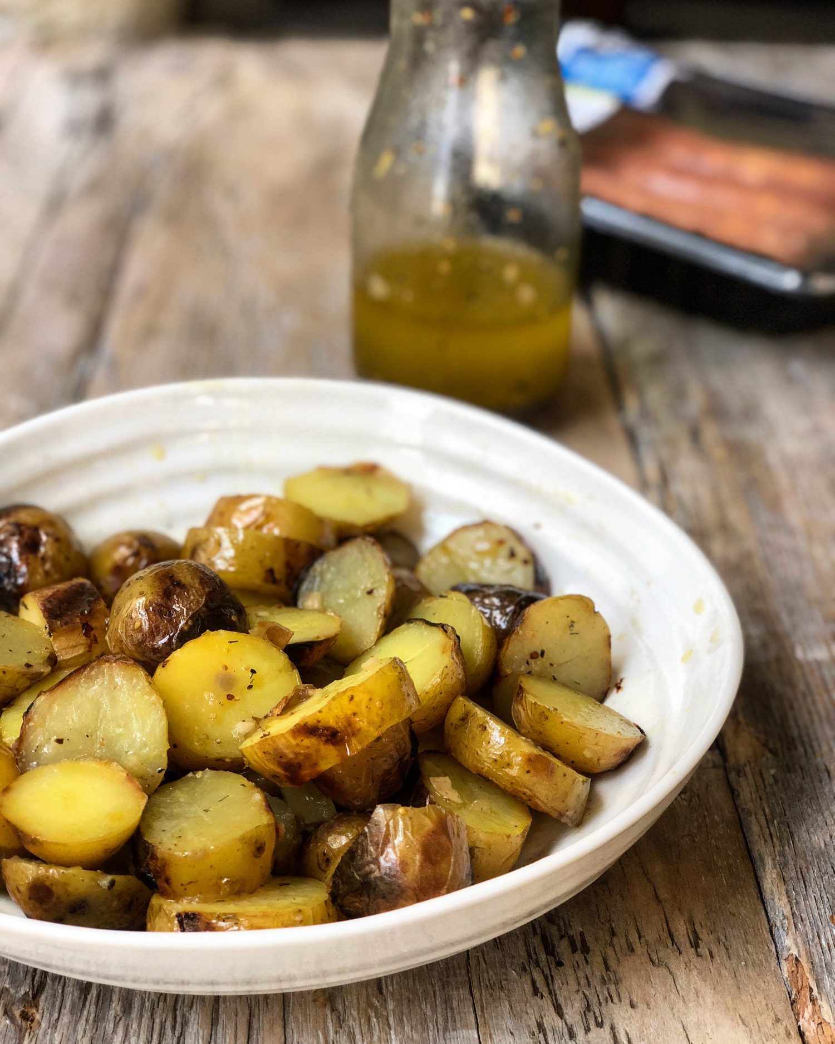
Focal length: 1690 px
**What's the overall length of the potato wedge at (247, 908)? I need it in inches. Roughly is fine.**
2 inches

